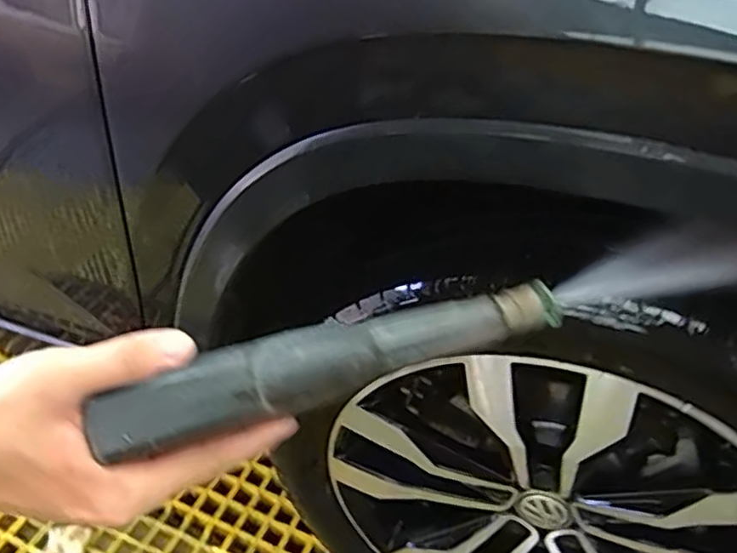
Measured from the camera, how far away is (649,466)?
71.1 centimetres

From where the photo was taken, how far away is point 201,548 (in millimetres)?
1047

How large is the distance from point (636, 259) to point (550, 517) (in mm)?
425

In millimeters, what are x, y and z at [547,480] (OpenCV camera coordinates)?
(197, 225, 729)

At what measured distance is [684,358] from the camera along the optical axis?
555 millimetres

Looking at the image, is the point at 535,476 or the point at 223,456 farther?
the point at 535,476

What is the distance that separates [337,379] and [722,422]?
40.7 centimetres

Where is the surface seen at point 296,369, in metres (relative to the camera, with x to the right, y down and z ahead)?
(-0.036, 0.046, 0.325)

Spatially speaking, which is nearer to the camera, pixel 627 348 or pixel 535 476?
pixel 627 348

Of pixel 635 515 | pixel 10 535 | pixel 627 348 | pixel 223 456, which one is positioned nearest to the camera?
pixel 223 456

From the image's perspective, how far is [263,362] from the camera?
31.9 cm

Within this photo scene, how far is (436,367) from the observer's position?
637 millimetres

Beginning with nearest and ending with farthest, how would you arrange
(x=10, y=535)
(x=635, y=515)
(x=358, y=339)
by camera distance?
(x=358, y=339), (x=635, y=515), (x=10, y=535)

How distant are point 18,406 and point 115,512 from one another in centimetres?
6.3

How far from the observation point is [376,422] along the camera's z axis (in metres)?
0.732

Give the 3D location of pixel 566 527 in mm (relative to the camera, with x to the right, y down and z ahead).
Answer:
(228, 289, 762)

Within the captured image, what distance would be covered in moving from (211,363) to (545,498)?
1.844 feet

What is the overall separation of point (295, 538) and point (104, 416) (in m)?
0.855

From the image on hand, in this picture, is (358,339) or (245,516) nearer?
(358,339)

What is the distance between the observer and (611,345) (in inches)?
22.13

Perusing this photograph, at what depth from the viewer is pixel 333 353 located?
13.32 inches

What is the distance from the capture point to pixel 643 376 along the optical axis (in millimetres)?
569

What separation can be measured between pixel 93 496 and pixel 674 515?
23.01 inches
